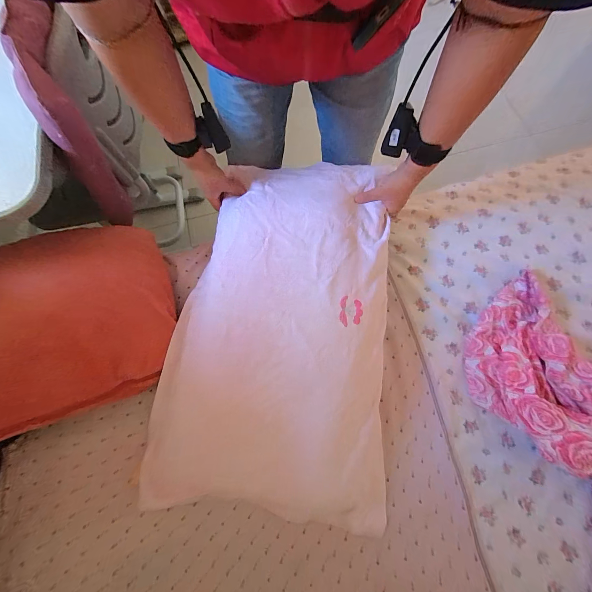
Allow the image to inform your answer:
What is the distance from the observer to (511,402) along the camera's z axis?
449 millimetres

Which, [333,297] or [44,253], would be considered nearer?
[333,297]

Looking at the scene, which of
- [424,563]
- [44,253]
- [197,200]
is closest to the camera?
[424,563]

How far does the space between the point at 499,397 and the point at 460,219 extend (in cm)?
36.3

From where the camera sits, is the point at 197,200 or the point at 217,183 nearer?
the point at 217,183

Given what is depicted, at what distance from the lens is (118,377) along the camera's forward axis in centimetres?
45.4

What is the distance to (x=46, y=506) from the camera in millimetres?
447

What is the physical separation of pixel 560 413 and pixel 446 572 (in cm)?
30.8

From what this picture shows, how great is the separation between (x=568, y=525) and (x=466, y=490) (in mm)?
158

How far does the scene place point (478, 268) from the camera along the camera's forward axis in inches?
21.50

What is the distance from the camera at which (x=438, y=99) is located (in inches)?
13.44

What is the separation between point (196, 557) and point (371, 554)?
0.291 meters

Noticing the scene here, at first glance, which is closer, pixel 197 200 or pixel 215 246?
pixel 215 246

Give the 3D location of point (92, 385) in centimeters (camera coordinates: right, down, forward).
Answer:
(-33.1, 14.5, 43.4)

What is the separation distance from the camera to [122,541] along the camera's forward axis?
449 millimetres

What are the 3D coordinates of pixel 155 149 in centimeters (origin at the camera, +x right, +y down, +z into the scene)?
(-60.0, -62.6, 113.7)

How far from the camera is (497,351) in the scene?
483mm

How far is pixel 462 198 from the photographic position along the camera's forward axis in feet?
1.996

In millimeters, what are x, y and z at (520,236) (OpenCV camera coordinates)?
(466, -123, 553)

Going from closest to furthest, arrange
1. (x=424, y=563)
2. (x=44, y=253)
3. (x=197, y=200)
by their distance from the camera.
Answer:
(x=424, y=563)
(x=44, y=253)
(x=197, y=200)

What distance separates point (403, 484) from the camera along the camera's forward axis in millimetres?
459

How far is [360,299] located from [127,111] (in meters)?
0.695

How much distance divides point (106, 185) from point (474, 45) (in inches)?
26.38
